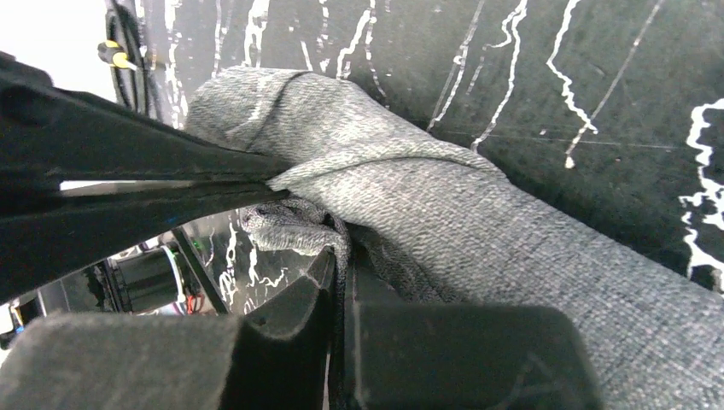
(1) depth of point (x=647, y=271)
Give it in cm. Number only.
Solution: 7.4
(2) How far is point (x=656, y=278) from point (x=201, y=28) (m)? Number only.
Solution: 0.273
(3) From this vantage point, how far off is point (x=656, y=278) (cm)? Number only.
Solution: 7.3
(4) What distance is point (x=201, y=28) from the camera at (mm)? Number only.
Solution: 244
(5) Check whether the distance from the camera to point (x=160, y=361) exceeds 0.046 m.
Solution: no
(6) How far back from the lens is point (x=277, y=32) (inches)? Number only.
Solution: 7.0
